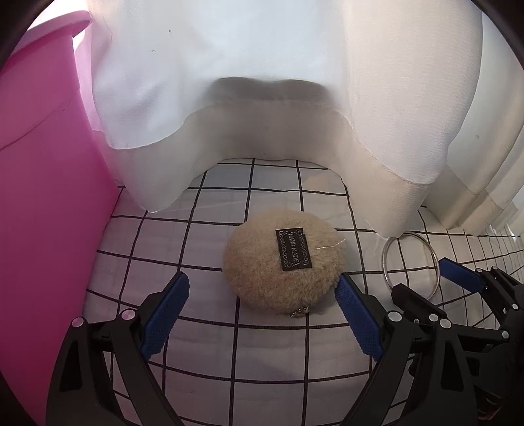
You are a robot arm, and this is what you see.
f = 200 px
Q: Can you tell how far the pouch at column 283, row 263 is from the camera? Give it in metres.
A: 0.101 metres
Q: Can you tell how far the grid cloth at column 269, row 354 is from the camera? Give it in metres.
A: 0.109 metres
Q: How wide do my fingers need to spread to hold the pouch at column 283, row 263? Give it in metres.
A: 0.069 metres
